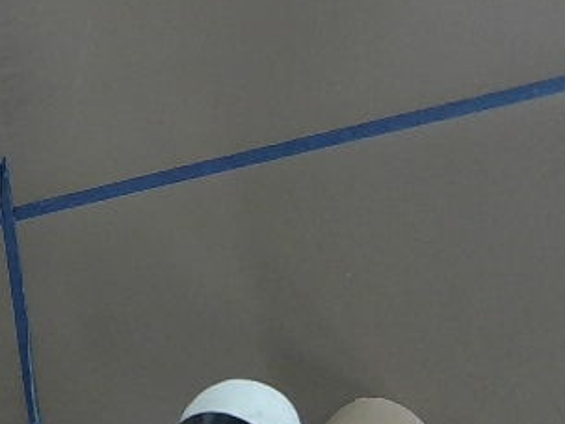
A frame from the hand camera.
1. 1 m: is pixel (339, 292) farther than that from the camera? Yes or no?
No
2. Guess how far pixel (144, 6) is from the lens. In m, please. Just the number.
0.570
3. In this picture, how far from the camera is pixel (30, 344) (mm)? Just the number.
553
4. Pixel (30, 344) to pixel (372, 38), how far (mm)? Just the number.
290
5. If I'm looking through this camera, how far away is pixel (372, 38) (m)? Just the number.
0.541
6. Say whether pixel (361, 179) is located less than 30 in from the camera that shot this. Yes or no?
Yes
